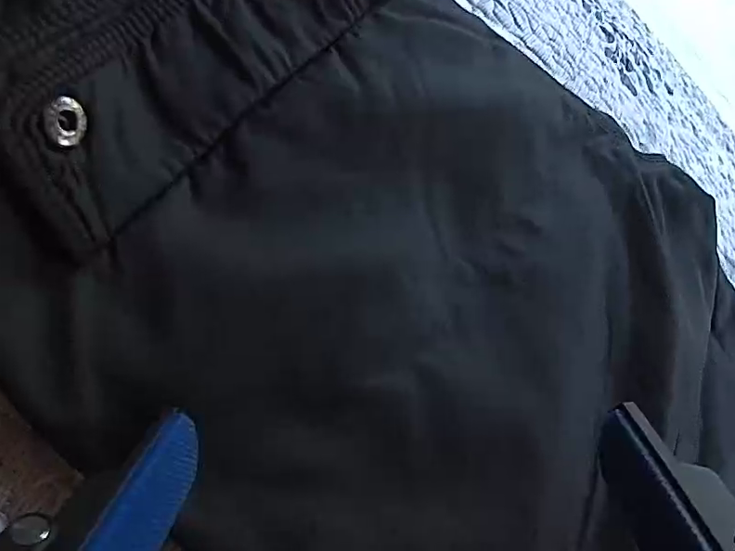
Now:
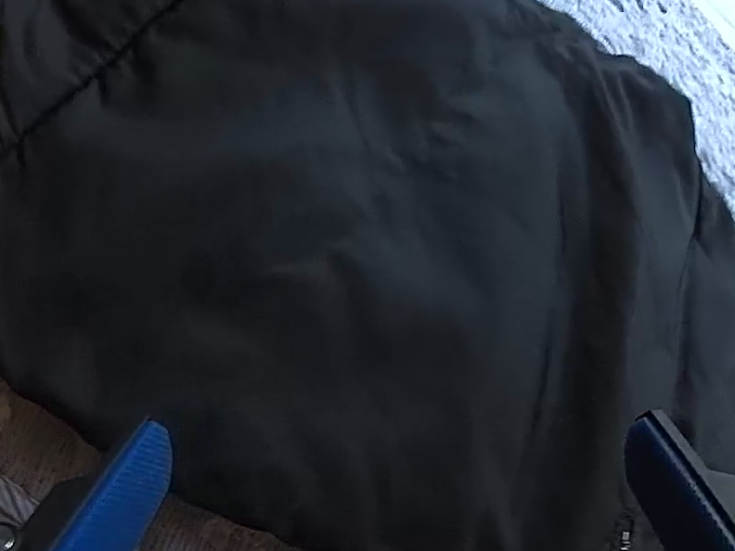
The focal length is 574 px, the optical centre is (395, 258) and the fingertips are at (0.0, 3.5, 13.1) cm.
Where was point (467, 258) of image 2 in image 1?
[531, 365]
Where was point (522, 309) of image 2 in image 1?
[577, 411]
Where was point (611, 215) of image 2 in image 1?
[649, 319]
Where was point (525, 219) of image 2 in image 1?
[579, 325]
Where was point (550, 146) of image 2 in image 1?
[599, 252]
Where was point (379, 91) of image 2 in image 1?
[453, 198]
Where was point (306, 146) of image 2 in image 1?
[389, 256]
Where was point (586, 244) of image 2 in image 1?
[627, 347]
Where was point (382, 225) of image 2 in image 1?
[458, 336]
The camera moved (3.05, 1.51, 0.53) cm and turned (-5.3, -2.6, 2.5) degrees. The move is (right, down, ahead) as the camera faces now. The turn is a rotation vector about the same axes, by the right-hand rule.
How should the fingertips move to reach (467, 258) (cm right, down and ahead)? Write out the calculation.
In image 1: (531, 365)
Lens distortion: small
With the camera's turn undone = (531, 365) rotated by (5.3, 2.6, -2.5) degrees = (560, 305)
Parallax in x = 560 − 467 = 93 px
Pixels from centre = 560 − 395 = 165 px
Depth = (focal length × move right − pixels from centre × move ahead) ÷ parallax = (574 × 3.05 − 165 × 0.53) ÷ 93 = (1750.7 − 87.45) ÷ 93 = 1663.25 ÷ 93 = 17.9 cm
Right of the camera = (x − centre x) × depth ÷ focal length = (467 − 395) × 17.9 ÷ 574 = 2.2 cm
Down from the camera = (y − centre y) × depth ÷ focal length = (258 − 258) × 17.9 ÷ 574 = 0.0 cm
From the fingertips = (right, down, depth) − fingertips = (2.2, 0.0, 17.9) − (0.0, 3.5, 13.1) = (2.2, -3.5, 4.8) cm
Would closing now pinch that exact spot? no
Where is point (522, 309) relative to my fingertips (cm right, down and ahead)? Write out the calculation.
In image 1: (577, 411)
Lens distortion: too large to triangulate
Depth ≈ 17.3 cm
Right of the camera = (x − centre x) × depth ÷ focal length = (522 − 395) × 17.3 ÷ 574 = 3.8 cm
Down from the camera = (y − centre y) × depth ÷ focal length = (309 − 258) × 17.3 ÷ 574 = 1.5 cm
From the fingertips = (right, down, depth) − fingertips = (3.8, 1.5, 17.3) − (0.0, 3.5, 13.1) = (3.8, -2.0, 4.2) cm
Would closing now pinch that exact spot? no
